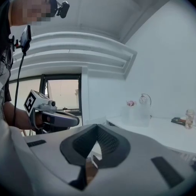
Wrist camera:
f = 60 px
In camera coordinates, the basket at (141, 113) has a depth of 0.877 m.
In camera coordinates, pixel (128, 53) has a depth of 1.037 m.
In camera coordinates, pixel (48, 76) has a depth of 1.025 m.
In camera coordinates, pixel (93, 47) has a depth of 0.789 m.
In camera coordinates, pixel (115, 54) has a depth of 0.979 m.
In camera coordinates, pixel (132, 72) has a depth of 1.073 m.
